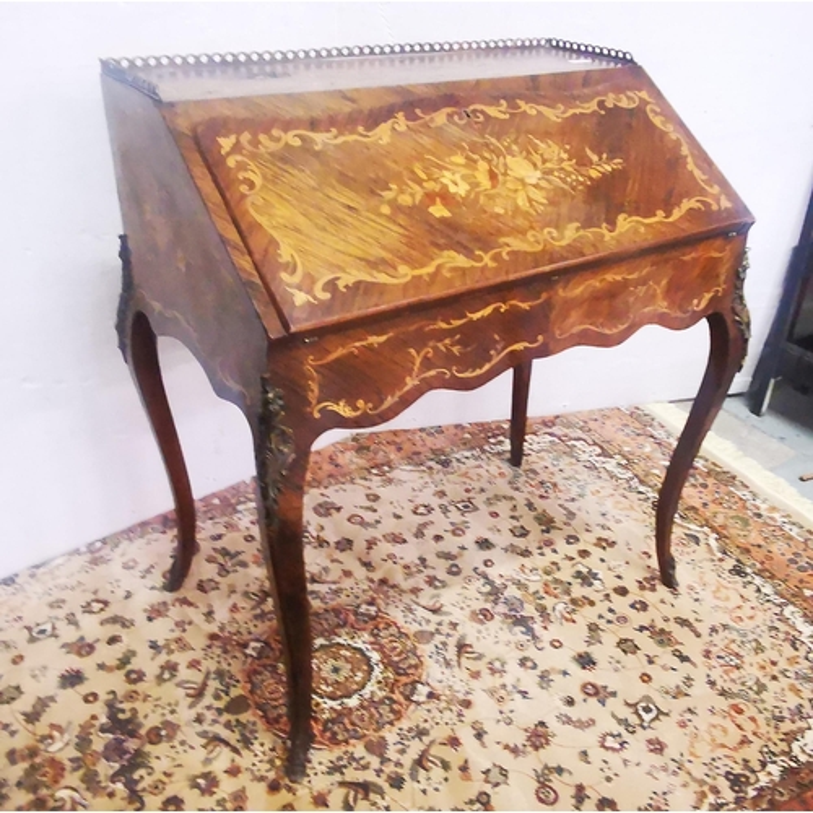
Is the desk side panel at [181, 252] at a shallower depth than the spot at pixel [150, 31]? (Y/N)
Answer: Y
What's the camera depth reading for the curved leg foot at [288, 565]?
Answer: 5.3 ft
Which is closer: the spot at pixel [566, 644], the spot at pixel [620, 265]?
Answer: the spot at pixel [620, 265]
Give me the depth of the spot at pixel [34, 319].
Answer: 6.6 ft
